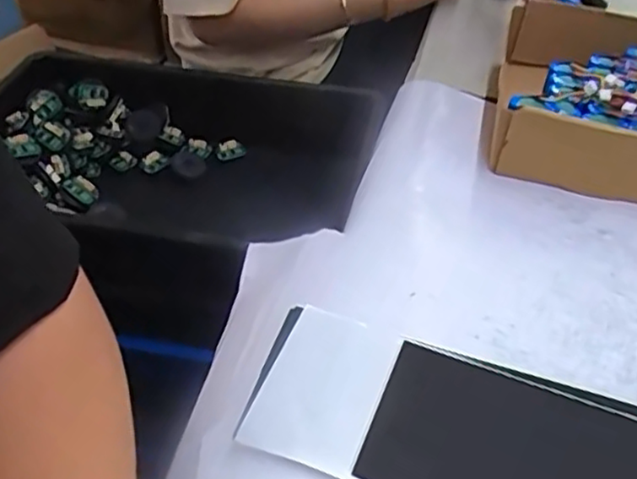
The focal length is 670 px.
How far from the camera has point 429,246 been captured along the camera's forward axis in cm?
51.1

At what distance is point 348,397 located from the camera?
15.49 inches

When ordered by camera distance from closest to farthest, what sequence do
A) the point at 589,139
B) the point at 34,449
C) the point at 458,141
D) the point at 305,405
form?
the point at 34,449, the point at 305,405, the point at 589,139, the point at 458,141

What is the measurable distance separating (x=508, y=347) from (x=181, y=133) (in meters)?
0.490

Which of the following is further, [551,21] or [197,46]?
[197,46]

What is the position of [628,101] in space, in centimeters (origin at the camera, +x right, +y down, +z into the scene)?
(24.7, -10.9, 52.4)

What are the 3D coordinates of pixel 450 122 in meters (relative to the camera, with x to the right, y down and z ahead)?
(0.127, -0.112, 0.635)

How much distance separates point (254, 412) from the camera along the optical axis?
39.3 cm

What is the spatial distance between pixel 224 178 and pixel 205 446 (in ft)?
1.362

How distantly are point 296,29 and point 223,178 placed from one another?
10.17 inches

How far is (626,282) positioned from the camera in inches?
19.30

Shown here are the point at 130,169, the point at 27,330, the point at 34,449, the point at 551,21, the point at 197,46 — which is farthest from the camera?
the point at 197,46

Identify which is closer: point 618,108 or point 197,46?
point 618,108

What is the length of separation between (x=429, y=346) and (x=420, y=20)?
0.585m

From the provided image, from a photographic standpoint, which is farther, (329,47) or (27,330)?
(329,47)

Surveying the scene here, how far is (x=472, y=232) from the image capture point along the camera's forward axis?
52.7cm

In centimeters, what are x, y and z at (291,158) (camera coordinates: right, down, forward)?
(-3.0, -9.1, 74.9)

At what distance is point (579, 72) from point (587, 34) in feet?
0.460

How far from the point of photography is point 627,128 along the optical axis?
51.8 cm

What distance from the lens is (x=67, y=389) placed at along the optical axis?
331mm

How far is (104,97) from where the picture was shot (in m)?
0.753

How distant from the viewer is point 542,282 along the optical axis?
0.486m

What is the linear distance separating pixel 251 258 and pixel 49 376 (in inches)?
8.89
